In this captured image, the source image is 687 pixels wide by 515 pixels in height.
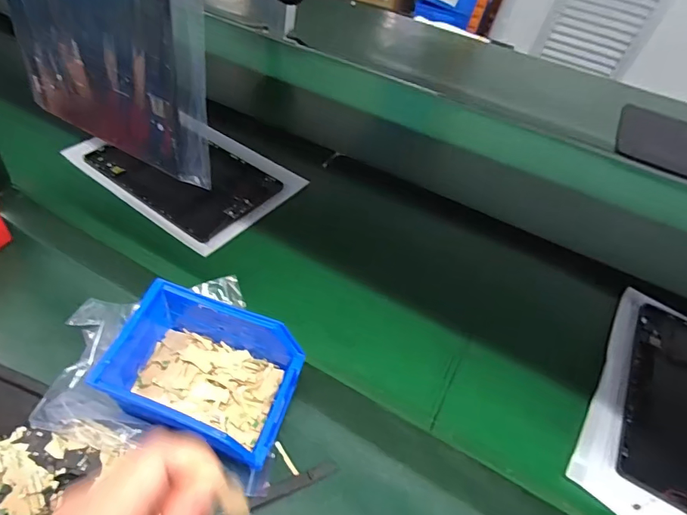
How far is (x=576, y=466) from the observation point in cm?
42.3

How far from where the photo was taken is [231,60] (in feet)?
3.52

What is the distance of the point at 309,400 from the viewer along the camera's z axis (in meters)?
0.41

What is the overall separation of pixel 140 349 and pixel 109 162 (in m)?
0.39

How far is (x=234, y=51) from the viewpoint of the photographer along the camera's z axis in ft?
3.51

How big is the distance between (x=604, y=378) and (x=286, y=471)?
351 millimetres

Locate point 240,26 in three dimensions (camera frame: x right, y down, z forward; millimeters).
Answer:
(-245, -532, 1054)

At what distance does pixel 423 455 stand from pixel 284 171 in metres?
0.44

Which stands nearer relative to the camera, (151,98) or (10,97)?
(151,98)

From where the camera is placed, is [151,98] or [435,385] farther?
[435,385]

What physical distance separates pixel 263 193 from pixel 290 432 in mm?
350

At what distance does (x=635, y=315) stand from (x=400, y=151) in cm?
56.3

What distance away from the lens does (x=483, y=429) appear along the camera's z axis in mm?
429

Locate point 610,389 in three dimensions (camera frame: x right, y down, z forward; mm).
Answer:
(266, 137, 496)

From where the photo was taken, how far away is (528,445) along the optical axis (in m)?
0.43

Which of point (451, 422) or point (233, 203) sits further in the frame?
point (233, 203)

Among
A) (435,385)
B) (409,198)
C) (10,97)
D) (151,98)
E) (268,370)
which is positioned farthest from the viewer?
(409,198)

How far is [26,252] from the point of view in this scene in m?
0.48

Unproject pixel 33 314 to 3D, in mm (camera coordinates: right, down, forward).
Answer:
(-343, 63, 446)

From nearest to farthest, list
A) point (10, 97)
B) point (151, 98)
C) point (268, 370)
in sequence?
point (151, 98)
point (268, 370)
point (10, 97)

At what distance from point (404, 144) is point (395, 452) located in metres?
0.74

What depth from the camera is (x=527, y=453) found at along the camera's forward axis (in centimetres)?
42.0

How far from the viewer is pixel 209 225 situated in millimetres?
556
